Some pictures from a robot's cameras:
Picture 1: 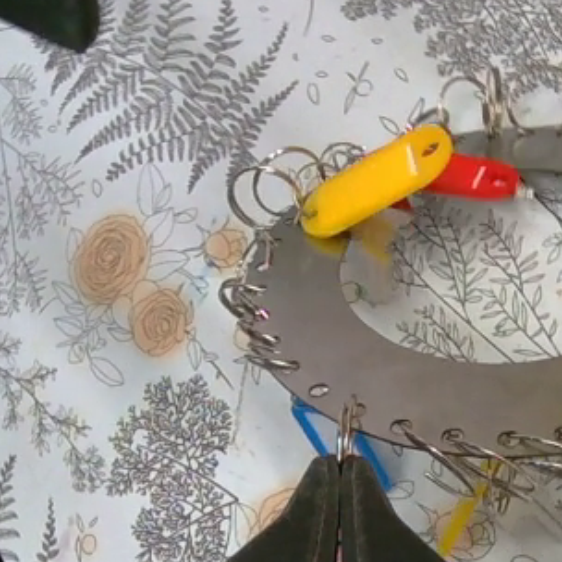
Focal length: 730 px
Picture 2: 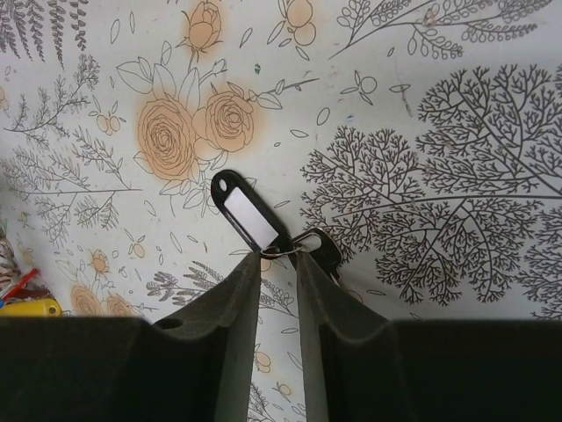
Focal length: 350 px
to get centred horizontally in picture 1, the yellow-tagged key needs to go left.
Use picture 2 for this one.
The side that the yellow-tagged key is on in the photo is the left.
